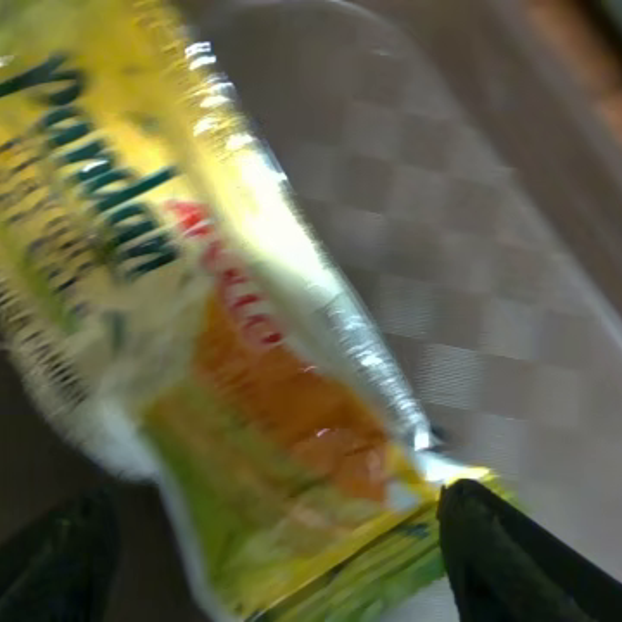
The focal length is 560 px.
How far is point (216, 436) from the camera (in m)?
0.087
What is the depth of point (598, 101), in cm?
12.8
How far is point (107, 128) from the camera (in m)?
0.088
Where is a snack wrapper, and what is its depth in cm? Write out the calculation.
Pixel: (184, 329)
Edges: (27, 387), (296, 208)
Size in the image = √((296 - 27)² + (387 - 208)²) = 323 px
True size ≈ 5.2 cm
Distance from the camera = focal length × true size / size in the image = 560 × 5.2 / 323 = 9.0 cm
